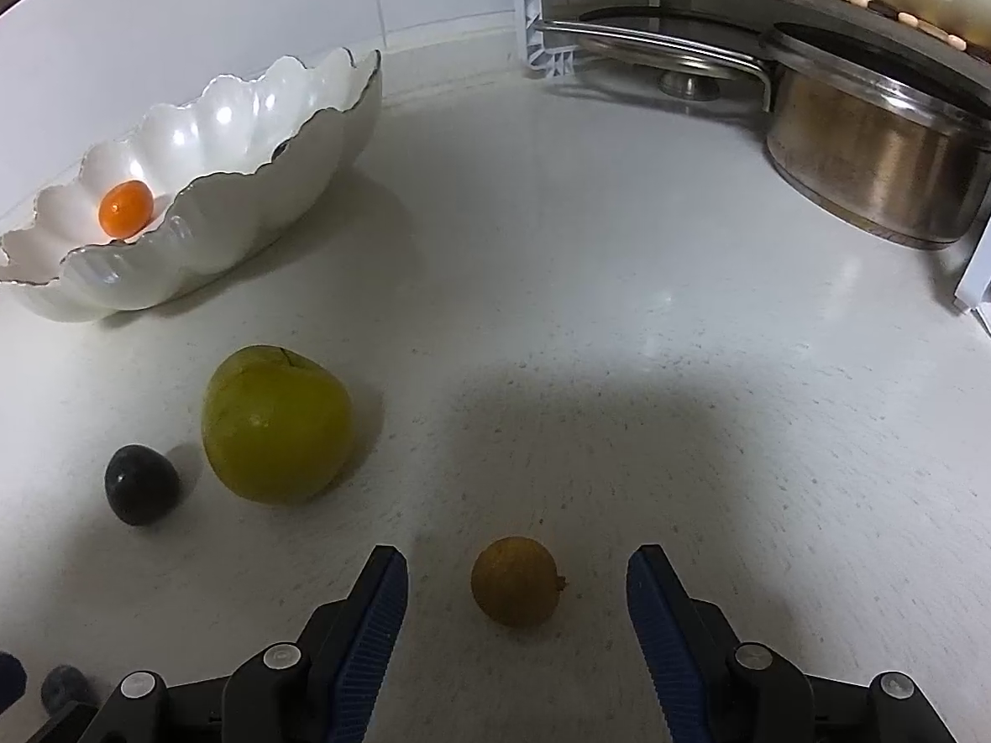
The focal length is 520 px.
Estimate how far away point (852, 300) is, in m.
0.200
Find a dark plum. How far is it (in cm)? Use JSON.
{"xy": [143, 485], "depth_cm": 14.3}
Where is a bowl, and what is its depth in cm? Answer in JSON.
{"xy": [233, 211], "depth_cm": 18.8}
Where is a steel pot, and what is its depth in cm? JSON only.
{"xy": [880, 169], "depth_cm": 20.4}
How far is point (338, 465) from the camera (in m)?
0.145
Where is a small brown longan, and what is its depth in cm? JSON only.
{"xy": [515, 582], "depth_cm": 12.1}
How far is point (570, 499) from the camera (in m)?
0.153
